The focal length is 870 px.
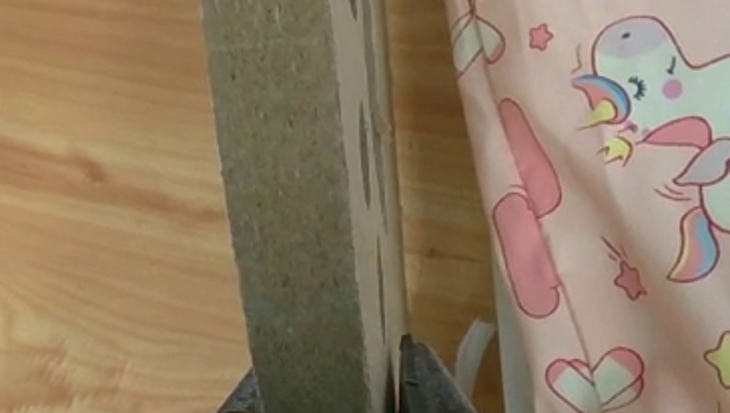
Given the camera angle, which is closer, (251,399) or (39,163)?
(251,399)

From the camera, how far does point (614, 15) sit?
0.20 meters

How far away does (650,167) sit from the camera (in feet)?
0.63

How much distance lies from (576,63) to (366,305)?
126mm

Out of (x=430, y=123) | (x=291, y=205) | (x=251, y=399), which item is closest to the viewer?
(x=291, y=205)

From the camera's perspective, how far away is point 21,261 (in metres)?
0.37

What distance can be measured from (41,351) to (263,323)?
29.8 cm

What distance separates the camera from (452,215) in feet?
1.14

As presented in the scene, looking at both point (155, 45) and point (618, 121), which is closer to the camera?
point (618, 121)

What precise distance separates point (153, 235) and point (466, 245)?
0.13 meters

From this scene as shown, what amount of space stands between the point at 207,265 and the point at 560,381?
197mm

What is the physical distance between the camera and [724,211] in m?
0.18

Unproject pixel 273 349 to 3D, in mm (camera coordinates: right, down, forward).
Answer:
(-10, 15, 91)

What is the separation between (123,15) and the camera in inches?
15.18

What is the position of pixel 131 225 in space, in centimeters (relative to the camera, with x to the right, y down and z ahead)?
(-9.8, 0.8, 36.3)

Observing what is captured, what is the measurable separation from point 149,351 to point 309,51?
11.48 inches

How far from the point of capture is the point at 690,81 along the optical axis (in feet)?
0.63

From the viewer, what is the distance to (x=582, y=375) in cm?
19.1

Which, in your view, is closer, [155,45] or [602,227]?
[602,227]

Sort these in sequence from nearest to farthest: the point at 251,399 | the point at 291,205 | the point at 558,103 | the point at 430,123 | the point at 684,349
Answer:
1. the point at 291,205
2. the point at 251,399
3. the point at 684,349
4. the point at 558,103
5. the point at 430,123

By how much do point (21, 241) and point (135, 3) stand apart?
116 mm

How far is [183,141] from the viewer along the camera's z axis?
369mm

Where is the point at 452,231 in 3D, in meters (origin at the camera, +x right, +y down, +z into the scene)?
(0.035, 0.010, 0.346)
